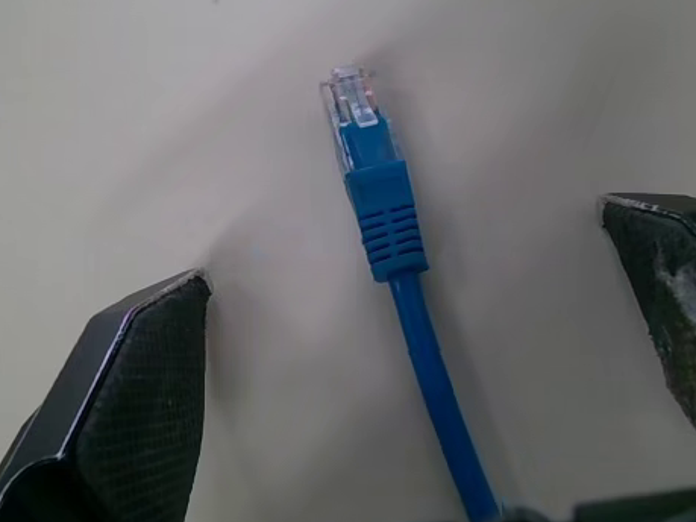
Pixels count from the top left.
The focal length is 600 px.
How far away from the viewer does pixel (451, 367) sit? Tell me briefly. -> Roughly 10 cm.
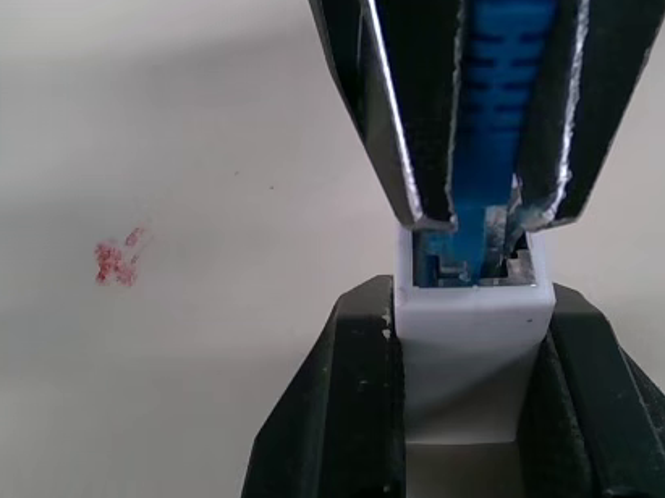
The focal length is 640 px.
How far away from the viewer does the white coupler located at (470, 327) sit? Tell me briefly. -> Roughly 7 cm.
